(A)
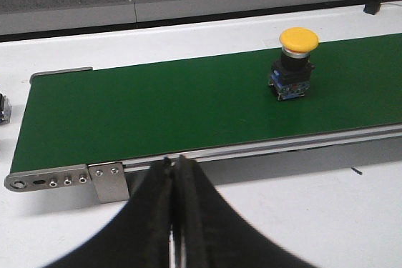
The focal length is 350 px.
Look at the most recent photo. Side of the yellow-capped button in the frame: right.
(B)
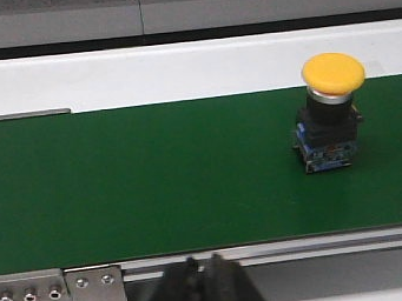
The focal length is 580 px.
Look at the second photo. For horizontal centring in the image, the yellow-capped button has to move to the left.
